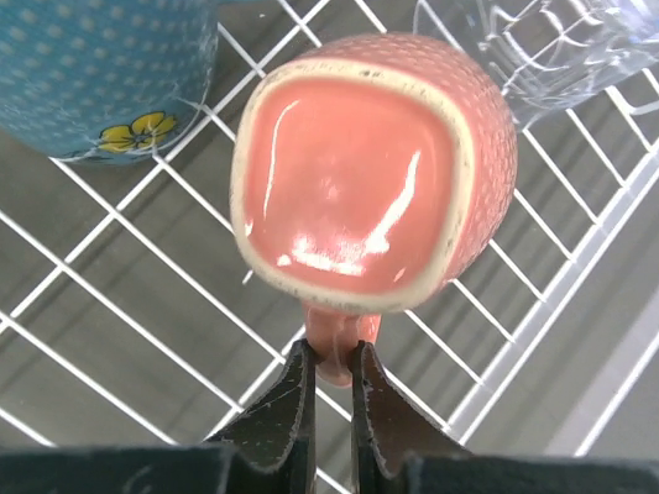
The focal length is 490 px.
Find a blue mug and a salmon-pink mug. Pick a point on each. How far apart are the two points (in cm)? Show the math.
Blue mug: pixel (94, 73), depth ≈ 11.0 cm
Salmon-pink mug: pixel (374, 177), depth ≈ 8.9 cm
Offset in the image plane ≈ 7.0 cm
Depth offset = 11.0 − 8.9 = 2.1 cm
Straight-line distance = √(offset in the image plane² + depth offset²) = √(7.0² + 2.1²) = 7.3 cm
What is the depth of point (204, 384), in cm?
22.0
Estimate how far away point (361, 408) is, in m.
0.094
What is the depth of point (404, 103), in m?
0.087
